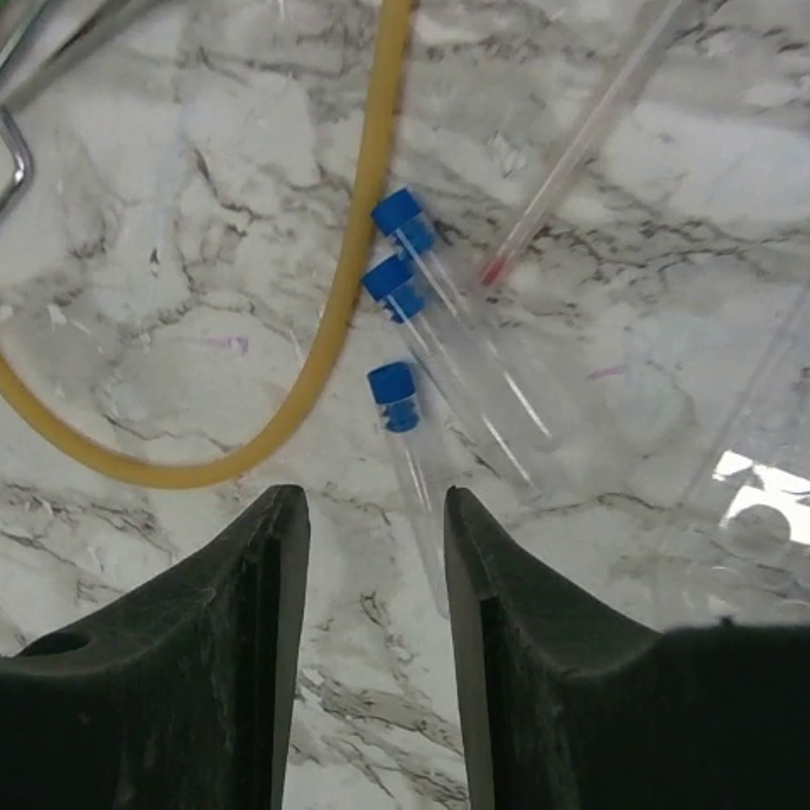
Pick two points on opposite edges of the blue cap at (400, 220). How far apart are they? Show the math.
Real size ≈ 1.8 cm
Edges: (388, 195), (418, 254)
Size in pixels = √((418 - 388)² + (254 - 195)²) = 66 px
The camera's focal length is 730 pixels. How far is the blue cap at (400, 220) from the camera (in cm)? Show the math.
Depth = focal length · real size / size in pixels = 730 · 1.8 / 66 = 19.9 cm
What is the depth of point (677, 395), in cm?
20.2
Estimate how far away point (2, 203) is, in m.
0.238
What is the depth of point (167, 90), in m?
0.215
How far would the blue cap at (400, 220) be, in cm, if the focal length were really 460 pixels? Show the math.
Depth = focal length · real size / size in pixels = 460 · 1.8 / 66 = 12.5 cm
